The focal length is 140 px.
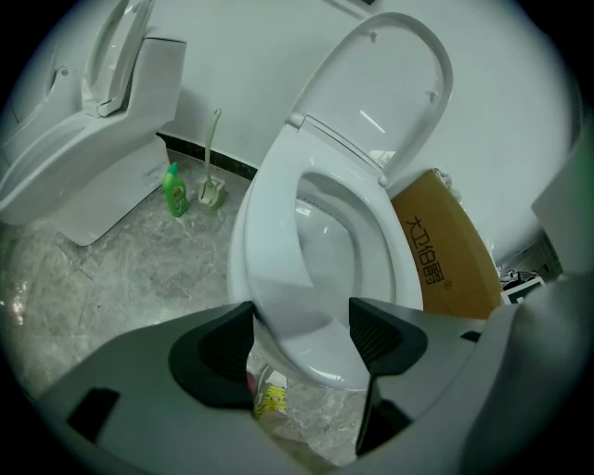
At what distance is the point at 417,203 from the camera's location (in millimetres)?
583

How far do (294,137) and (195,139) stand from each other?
0.709 meters

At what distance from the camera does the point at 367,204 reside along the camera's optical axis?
328 millimetres

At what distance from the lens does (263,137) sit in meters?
0.584

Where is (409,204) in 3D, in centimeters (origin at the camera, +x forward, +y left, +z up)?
(62.5, -59.1, 16.5)

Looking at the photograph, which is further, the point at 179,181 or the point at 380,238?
the point at 179,181

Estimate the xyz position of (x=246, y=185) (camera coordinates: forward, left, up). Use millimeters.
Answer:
(756, 301, 292)

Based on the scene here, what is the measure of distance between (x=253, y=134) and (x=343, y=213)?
22.44 inches

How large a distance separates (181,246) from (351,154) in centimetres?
68.4

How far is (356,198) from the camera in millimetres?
337

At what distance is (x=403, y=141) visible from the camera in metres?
0.341

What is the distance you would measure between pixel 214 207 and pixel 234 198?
0.423ft

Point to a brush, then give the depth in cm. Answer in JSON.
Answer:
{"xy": [212, 186], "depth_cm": 53.0}

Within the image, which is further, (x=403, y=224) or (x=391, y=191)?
(x=391, y=191)

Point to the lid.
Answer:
(390, 84)

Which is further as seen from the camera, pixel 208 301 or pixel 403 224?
pixel 403 224

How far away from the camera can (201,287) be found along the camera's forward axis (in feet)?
1.439

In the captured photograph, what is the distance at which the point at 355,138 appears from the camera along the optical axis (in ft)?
1.185

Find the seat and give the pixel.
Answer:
(279, 233)

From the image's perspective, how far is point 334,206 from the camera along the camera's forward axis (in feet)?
1.356
